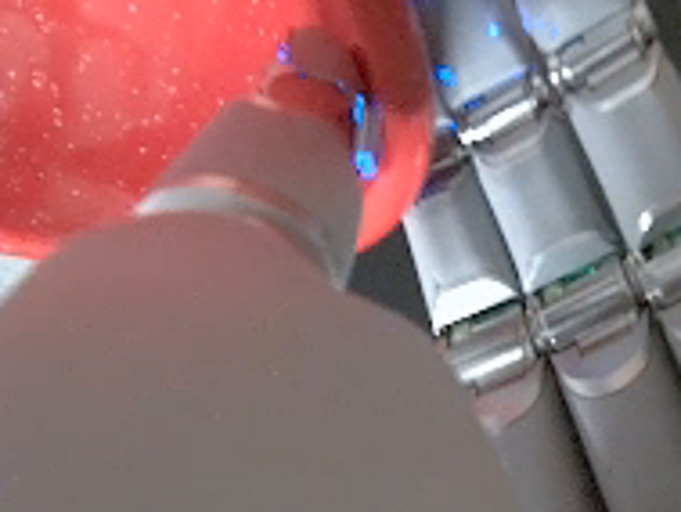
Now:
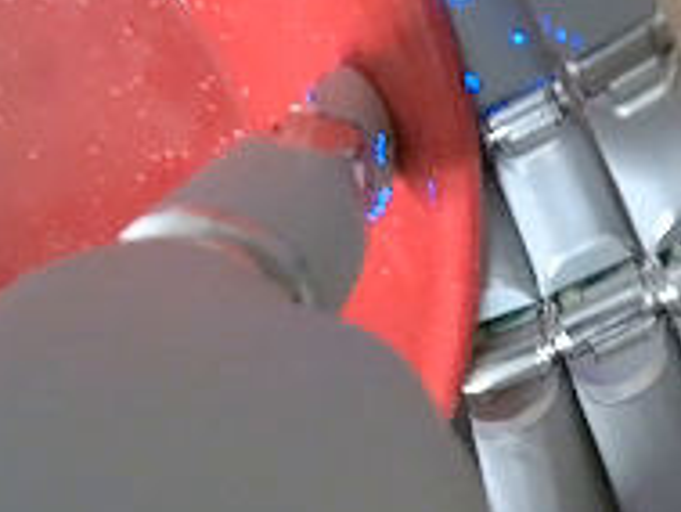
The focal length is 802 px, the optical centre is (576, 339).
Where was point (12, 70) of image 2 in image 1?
out of view
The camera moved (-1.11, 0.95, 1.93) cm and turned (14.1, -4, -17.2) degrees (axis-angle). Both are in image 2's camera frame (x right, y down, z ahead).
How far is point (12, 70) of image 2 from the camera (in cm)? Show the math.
Same point in image 1: out of view, so can't triangulate
Depth ≈ 15.4 cm
